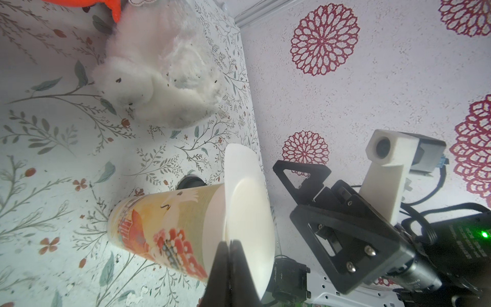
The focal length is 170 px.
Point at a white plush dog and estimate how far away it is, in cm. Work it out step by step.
Position in the image: (152, 44)
Endpoints: (99, 90), (208, 44)
Span in pixels = √((208 - 99)² + (90 - 44)²) = 118 px
True span ≈ 11.8 cm
Depth = focal length × true span / span in pixels = 170 × 11.8 / 118 = 17.0 cm
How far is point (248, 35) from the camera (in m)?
0.695
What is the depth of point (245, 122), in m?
0.559
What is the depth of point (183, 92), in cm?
20.9
